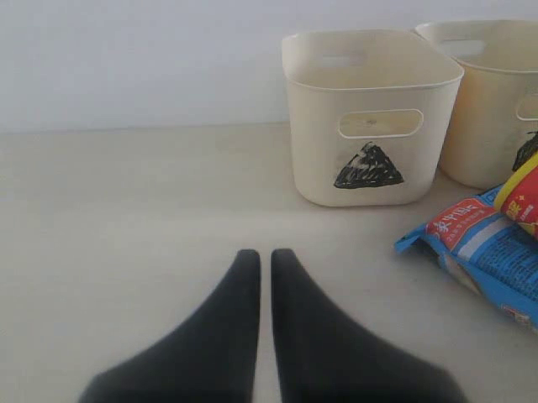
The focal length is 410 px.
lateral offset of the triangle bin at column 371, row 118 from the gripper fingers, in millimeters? right by 109 millimetres
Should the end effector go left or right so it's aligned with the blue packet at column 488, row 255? right
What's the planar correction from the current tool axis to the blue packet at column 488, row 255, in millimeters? right by 163 millimetres, down by 88 millimetres
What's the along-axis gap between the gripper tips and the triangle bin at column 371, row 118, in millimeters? approximately 337 millimetres
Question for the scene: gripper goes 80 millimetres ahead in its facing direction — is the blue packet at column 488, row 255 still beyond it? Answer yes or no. yes
